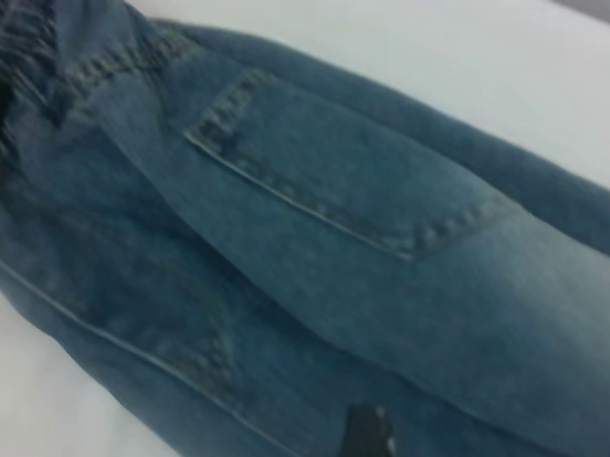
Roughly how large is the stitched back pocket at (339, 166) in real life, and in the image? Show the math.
Actual size ≈ 13.6 cm
Endpoints: (214, 104), (468, 231)
Apparent size = √((468 - 214)² + (231 - 104)²) = 284 px
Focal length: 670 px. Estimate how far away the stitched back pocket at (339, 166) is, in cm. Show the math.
Distance = focal length × actual size / apparent size = 670 × 13.6 / 284 = 32.1 cm
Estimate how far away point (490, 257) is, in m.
0.290
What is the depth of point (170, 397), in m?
0.271
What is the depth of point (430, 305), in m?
0.281
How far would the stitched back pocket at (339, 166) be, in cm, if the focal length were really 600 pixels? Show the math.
Distance = focal length × actual size / apparent size = 600 × 13.6 / 284 = 28.7 cm
